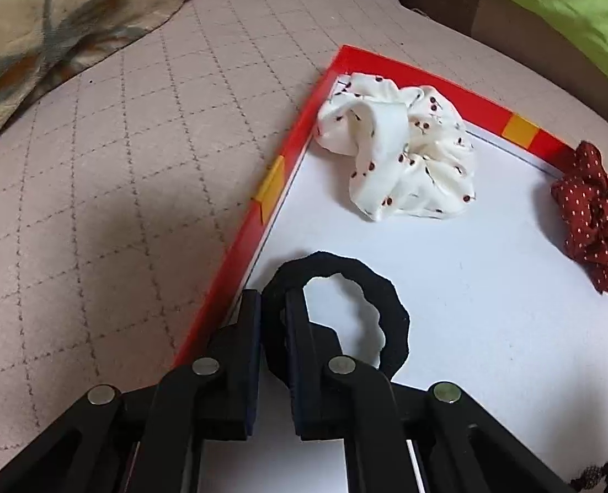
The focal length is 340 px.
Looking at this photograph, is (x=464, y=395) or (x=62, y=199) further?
(x=62, y=199)

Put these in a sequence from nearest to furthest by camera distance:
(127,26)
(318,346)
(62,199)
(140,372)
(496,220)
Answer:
(318,346)
(140,372)
(62,199)
(496,220)
(127,26)

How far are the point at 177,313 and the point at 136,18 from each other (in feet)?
0.757

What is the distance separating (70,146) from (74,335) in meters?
0.113

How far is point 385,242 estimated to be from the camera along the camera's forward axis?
0.498 ft

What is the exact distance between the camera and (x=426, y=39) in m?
0.288

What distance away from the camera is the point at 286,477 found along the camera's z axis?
10.2 cm

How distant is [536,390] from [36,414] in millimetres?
223

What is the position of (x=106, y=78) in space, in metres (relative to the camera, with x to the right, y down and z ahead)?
(-0.138, -0.117, 0.188)

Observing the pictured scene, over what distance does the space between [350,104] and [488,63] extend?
0.910 ft

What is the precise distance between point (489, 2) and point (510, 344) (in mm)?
404

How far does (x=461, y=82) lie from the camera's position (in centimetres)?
25.1

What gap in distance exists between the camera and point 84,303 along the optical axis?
0.396 ft

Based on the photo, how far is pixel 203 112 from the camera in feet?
0.598

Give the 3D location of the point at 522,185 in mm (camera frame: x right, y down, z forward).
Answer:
(146, -36, 189)

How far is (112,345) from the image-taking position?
0.116 m

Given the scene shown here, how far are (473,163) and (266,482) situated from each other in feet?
0.572

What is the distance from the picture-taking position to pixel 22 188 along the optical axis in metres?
0.139

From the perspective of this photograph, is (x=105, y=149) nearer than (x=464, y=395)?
No

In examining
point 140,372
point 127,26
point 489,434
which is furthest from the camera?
point 127,26

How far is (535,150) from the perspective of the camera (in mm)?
199

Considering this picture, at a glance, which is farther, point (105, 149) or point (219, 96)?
point (219, 96)

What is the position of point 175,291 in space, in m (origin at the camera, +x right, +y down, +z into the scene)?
(-0.052, 0.019, 0.132)
